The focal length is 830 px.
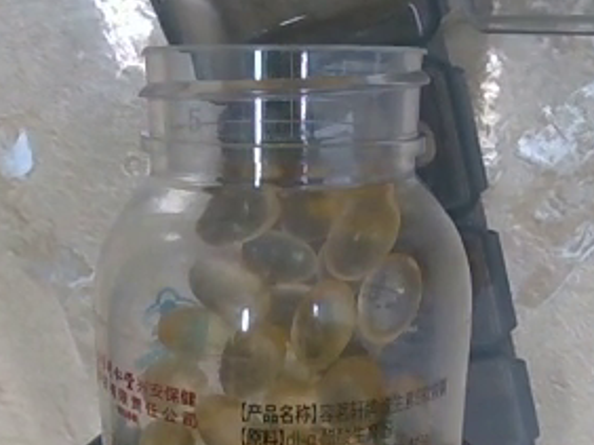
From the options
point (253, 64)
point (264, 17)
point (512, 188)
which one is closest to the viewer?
point (253, 64)

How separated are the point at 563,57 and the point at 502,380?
5.7 cm

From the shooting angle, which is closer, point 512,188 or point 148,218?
point 148,218

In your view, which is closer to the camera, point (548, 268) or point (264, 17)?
point (264, 17)

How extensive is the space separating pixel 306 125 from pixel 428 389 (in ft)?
0.117

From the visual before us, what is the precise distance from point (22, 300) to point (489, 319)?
0.098 meters

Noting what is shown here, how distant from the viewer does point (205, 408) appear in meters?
0.095

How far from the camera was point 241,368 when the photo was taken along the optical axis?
0.094m

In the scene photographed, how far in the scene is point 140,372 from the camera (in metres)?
0.099

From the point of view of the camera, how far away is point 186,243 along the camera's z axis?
0.319ft

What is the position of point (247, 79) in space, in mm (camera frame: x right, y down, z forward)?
(-5, -15, 93)

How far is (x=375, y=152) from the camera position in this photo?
98 mm

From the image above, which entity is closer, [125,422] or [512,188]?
[125,422]

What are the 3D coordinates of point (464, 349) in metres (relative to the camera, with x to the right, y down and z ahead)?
(0.022, 0.017, 0.110)

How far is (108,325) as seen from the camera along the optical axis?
10.4cm

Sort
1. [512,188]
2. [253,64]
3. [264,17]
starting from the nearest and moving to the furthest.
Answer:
[253,64]
[264,17]
[512,188]

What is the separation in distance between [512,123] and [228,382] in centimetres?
8.2

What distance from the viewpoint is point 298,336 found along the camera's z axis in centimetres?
9.4

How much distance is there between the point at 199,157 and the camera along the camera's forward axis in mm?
97

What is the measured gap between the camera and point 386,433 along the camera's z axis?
98 millimetres

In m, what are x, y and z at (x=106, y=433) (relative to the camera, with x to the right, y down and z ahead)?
(-0.025, 0.028, 0.108)
